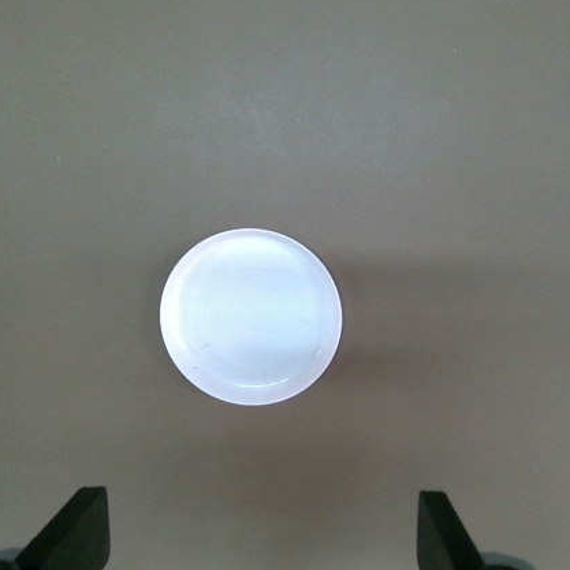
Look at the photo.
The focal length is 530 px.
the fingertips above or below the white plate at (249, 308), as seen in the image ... below
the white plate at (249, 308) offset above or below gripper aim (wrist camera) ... 0.7 inches up
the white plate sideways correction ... 1.6 inches left
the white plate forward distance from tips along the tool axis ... 15.5 inches
